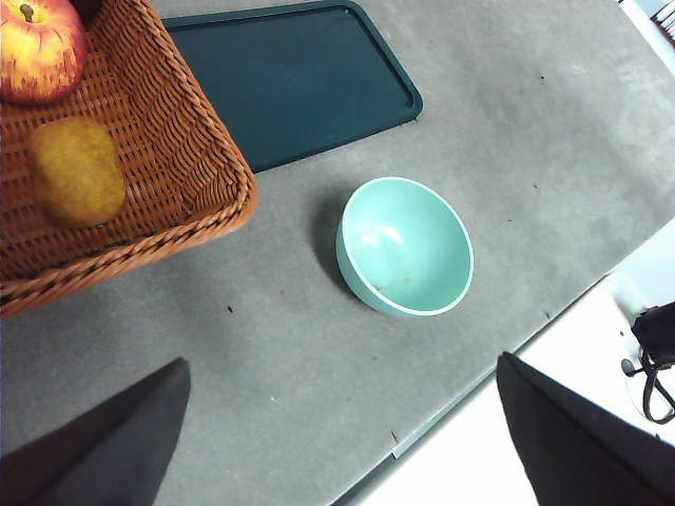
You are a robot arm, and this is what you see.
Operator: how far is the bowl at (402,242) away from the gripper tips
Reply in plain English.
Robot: Around 0.328 m, I'd say.
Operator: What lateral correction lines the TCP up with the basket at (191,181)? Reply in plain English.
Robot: My estimate is 0.116 m to the left.
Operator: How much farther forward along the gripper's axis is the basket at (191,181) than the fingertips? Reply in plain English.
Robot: Something like 0.250 m.
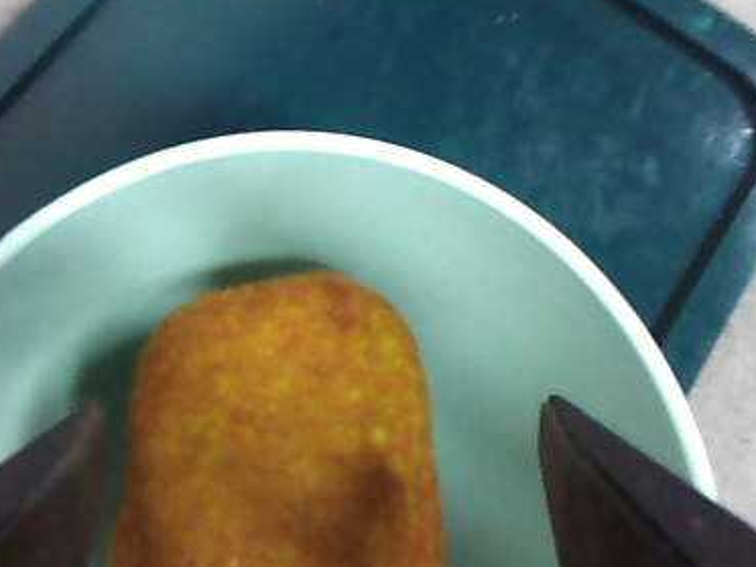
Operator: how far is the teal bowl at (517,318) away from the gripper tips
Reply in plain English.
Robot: Around 0.050 m, I'd say.
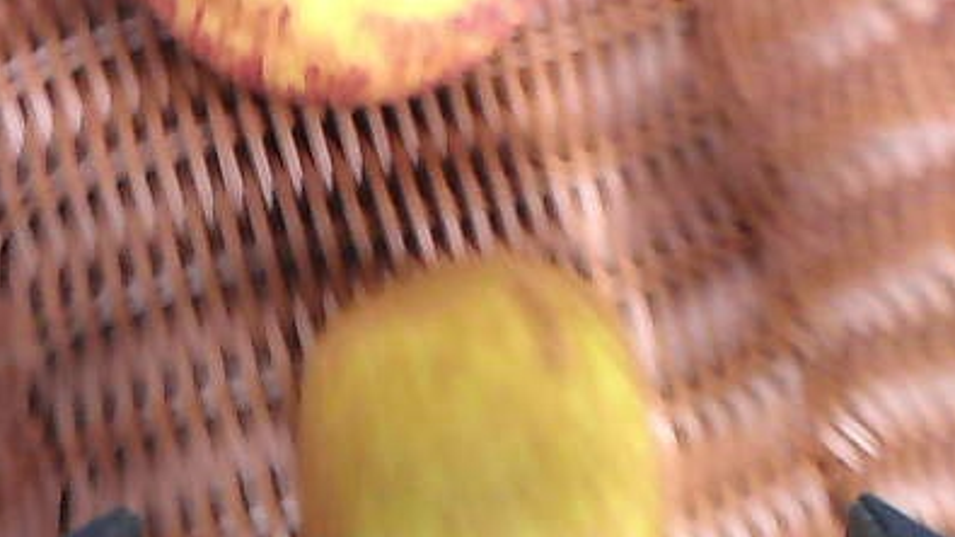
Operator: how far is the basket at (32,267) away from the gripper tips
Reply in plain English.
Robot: Around 0.109 m, I'd say.
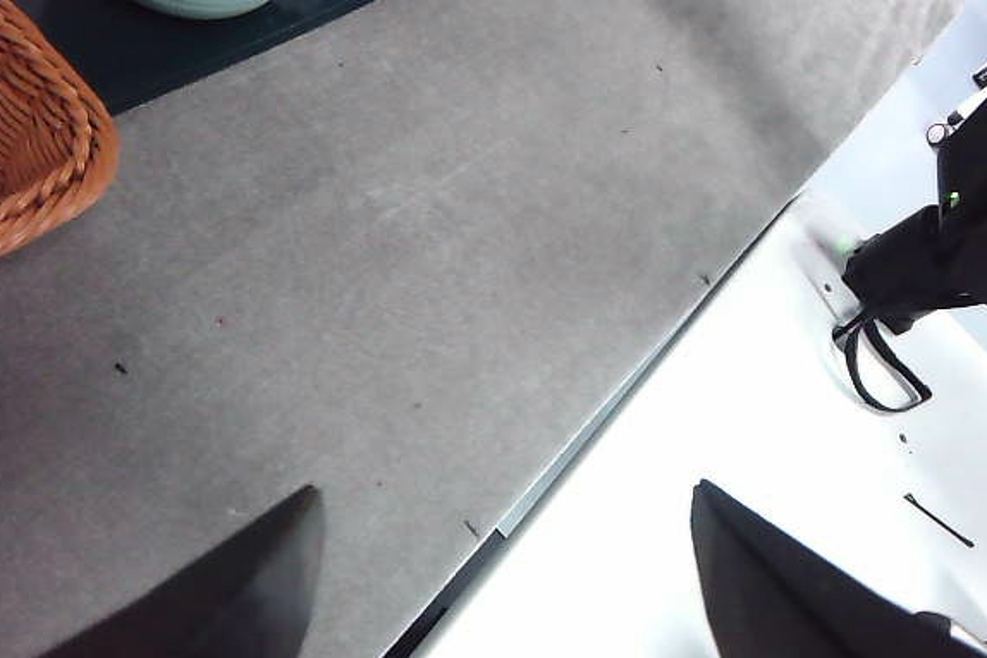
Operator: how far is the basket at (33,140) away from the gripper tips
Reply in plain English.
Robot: Around 0.255 m, I'd say.
